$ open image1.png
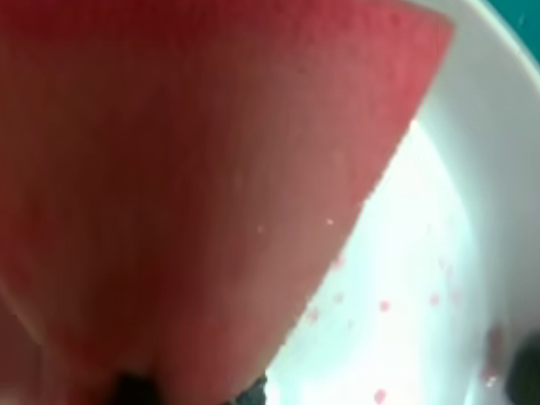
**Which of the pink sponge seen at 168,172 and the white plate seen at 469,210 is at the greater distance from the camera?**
the white plate

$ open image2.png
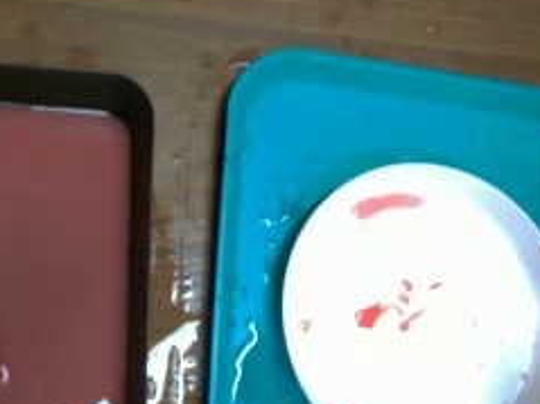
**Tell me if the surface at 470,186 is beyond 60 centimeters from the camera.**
no

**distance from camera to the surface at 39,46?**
44.4 centimeters

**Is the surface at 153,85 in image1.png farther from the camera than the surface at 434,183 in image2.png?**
no

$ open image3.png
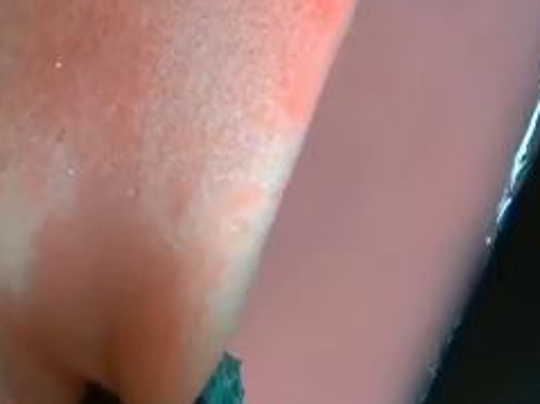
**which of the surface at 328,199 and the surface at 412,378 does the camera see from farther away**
the surface at 412,378

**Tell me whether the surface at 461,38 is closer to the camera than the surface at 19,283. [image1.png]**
no

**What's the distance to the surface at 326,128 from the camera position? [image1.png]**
8.3 centimeters

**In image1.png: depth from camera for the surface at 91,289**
7.8 centimeters

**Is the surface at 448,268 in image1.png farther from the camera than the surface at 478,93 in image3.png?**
no

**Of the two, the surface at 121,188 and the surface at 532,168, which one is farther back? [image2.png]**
the surface at 532,168

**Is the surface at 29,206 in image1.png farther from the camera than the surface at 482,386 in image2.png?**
no

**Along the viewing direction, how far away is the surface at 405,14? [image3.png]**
14.5 centimeters

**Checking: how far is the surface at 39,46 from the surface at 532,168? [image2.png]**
33.2 centimeters

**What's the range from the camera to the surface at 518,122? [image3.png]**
16.2 centimeters

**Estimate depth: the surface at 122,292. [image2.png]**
41.4 centimeters

